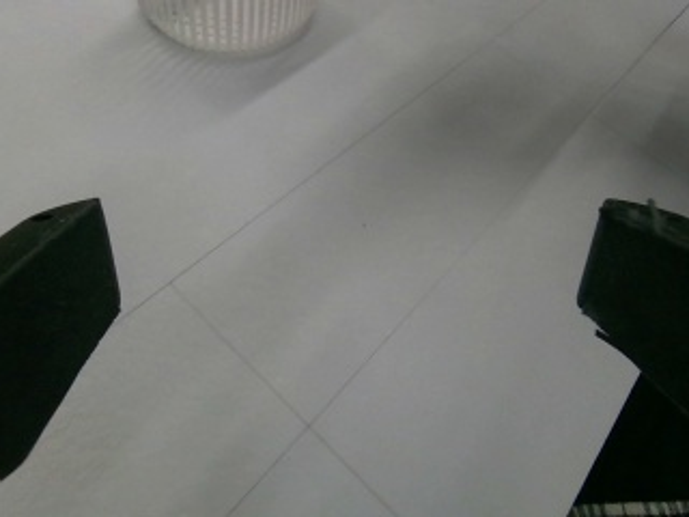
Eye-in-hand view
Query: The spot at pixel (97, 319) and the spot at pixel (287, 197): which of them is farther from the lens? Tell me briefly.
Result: The spot at pixel (287, 197) is the more distant one.
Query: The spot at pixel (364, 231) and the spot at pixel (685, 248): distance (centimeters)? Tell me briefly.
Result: It's about 19.3 cm.
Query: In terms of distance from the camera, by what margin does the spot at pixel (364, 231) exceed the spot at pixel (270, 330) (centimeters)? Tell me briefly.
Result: Around 3.9 cm, I think.
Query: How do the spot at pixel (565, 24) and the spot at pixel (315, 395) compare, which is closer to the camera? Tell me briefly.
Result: It looks like the spot at pixel (315, 395) is nearer.
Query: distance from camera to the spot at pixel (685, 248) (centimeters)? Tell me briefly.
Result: That's 6.8 cm.
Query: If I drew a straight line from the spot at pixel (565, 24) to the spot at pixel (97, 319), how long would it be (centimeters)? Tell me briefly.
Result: Approximately 44.8 cm.
